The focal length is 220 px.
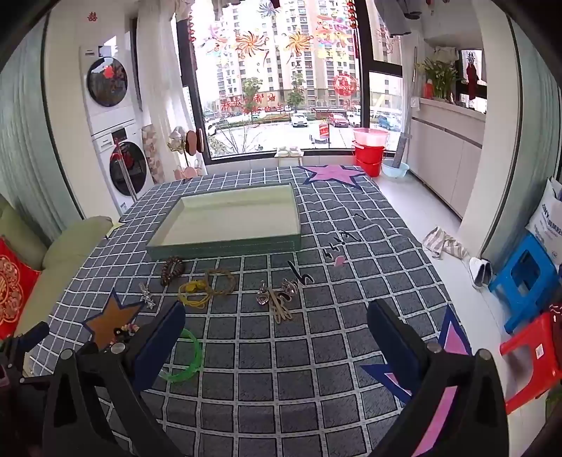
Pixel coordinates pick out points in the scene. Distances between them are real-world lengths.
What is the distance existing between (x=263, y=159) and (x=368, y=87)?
54.27 inches

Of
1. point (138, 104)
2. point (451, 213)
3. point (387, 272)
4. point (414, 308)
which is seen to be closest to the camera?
point (414, 308)

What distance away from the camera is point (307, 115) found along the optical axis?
6.332 feet

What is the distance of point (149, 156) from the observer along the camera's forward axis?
1743mm

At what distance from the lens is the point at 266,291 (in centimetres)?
29.6

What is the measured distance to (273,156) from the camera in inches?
84.37

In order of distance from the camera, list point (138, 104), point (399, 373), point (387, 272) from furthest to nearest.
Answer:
point (138, 104) > point (387, 272) > point (399, 373)

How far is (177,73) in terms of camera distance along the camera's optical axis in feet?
4.97

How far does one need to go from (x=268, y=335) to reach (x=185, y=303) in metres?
0.13

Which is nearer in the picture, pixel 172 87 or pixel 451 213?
pixel 451 213

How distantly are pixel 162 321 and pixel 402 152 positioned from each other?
2361 millimetres

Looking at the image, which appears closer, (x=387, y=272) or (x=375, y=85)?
(x=387, y=272)

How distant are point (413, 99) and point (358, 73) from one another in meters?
0.61

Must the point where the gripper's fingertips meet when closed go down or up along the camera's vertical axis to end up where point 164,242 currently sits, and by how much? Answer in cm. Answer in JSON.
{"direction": "up", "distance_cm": 3.1}

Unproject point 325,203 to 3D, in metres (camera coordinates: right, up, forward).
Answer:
(0.113, 0.084, 0.474)

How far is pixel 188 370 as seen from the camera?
19.7 centimetres

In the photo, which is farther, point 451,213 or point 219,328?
point 451,213

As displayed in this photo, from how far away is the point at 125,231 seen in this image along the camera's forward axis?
0.48 meters

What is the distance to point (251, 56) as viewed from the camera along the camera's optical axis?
154.1 cm

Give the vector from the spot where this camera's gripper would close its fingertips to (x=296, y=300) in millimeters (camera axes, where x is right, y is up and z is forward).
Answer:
(28, -44, 152)

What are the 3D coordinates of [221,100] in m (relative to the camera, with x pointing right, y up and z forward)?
(-0.554, 1.444, 1.845)

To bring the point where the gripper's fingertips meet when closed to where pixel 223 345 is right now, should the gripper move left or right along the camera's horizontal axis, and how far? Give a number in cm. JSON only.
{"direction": "left", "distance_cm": 6.4}

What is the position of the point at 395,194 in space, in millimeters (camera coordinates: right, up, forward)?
(1039, 391, 1628)

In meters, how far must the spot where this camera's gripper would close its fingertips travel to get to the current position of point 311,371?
0.13

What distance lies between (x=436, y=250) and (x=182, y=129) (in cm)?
231.2

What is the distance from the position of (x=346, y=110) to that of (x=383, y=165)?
68.0 centimetres

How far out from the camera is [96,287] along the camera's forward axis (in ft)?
1.05
